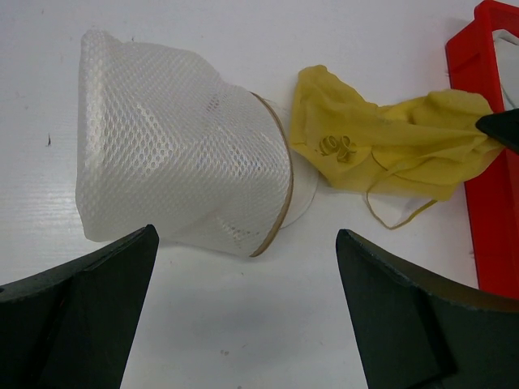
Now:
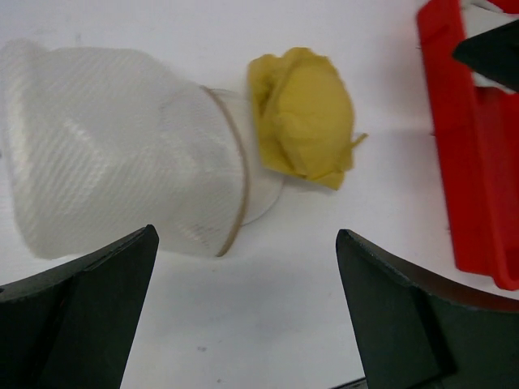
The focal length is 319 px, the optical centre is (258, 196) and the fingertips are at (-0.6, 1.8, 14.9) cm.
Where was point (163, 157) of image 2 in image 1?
[219, 148]
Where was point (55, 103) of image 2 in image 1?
[128, 87]
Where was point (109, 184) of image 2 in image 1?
[170, 167]
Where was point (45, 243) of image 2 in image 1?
[100, 221]
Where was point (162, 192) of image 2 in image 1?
[216, 181]
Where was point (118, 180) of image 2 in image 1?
[178, 165]
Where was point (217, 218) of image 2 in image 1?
[260, 215]
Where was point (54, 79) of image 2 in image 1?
[127, 66]
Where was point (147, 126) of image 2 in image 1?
[205, 118]
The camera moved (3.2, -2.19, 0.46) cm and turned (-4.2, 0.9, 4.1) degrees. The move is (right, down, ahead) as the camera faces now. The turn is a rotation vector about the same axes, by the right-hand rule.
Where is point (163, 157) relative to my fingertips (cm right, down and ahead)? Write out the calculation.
Same point in image 1: (219, 148)
Lens distortion: small
Corrected for the turn = (219, 148) rotated by (4.2, -0.9, -4.1) degrees = (209, 127)
Parallax in x = 209 − 163 = 46 px
Pixels from centre = 209 − 258 = -49 px
Depth = (focal length × move right − pixels from centre × move ahead) / parallax = (319 × 3.2 − (-49) × 0.46) / 46 = (1020.8 − (-22.54)) / 46 = 1043.34 / 46 = 22.7 cm
Right of the camera = (x − centre x) × depth / focal length = (163 − 258) × 22.7 / 319 = -6.8 cm
Down from the camera = (y − centre y) × depth / focal length = (157 − 196) × 22.7 / 319 = -2.8 cm
Offset = (right, down, depth) − fingertips = (-6.8, -2.8, 22.7) − (-0.6, 1.8, 14.9) = (-6.2, -4.6, 7.8) cm
Between the fingers? no
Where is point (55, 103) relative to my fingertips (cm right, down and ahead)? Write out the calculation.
Same point in image 1: (128, 87)
Lens distortion: small
Corrected for the turn = (128, 87) rotated by (4.2, -0.9, -4.1) degrees = (110, 70)
Parallax in x = 110 − 55 = 55 px
Pixels from centre = 110 − 258 = -148 px
Depth = (focal length × move right − pixels from centre × move ahead) / parallax = (319 × 3.2 − (-148) × 0.46) / 55 = (1020.8 − (-68.08)) / 55 = 1088.88 / 55 = 19.8 cm
Right of the camera ≈ -12.8 cm
Down from the camera ≈ -5.9 cm
Offset = (right, down, depth) − fingertips = (-12.8, -5.9, 19.8) − (-0.6, 1.8, 14.9) = (-12.2, -7.7, 4.9) cm
Between the fingers? no
